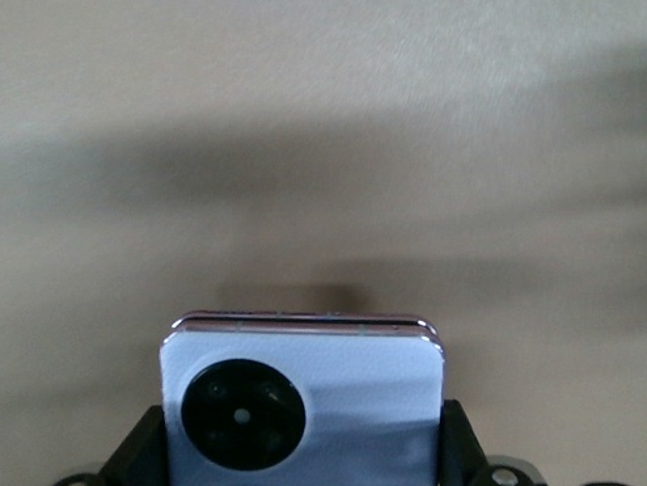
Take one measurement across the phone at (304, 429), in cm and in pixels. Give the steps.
Physical span ≈ 7.3 cm
Opposite edges: (166, 429), (438, 429)
Span in pixels = 438 - 166 = 272 px
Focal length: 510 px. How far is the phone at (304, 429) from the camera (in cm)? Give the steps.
Depth = focal length · physical span / span in pixels = 510 · 7.3 / 272 = 13.7 cm
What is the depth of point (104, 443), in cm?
20.9
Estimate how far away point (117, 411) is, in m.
0.205
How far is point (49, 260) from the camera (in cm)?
19.1
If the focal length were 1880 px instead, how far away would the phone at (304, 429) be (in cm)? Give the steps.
Depth = focal length · physical span / span in pixels = 1880 · 7.3 / 272 = 50.5 cm
